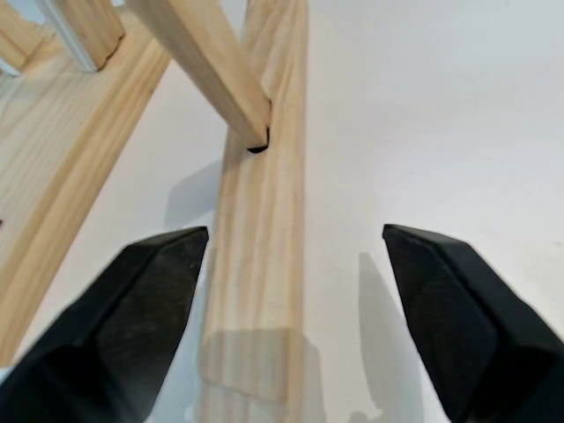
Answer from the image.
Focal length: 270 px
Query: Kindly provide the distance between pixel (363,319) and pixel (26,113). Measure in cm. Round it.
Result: Close to 25 cm.
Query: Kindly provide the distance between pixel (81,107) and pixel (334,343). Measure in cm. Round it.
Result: Close to 20 cm.
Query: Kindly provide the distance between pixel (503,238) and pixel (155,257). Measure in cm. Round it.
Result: Close to 13 cm.
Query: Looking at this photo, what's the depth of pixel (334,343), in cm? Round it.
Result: Approximately 11 cm.
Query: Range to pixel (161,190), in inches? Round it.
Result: The camera is 6 in from pixel (161,190).
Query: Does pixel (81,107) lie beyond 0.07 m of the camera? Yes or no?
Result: yes
